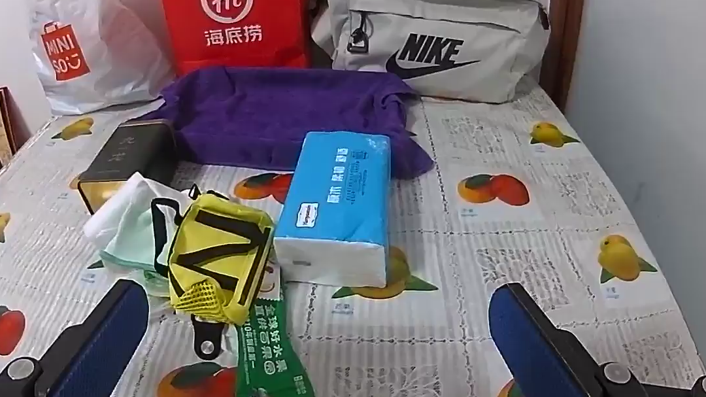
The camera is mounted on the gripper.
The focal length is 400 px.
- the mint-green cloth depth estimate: 31.9 cm
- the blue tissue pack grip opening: 8.8 cm
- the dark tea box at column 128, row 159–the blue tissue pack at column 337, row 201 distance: 23.3 cm
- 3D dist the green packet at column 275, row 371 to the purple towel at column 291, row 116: 37.4 cm
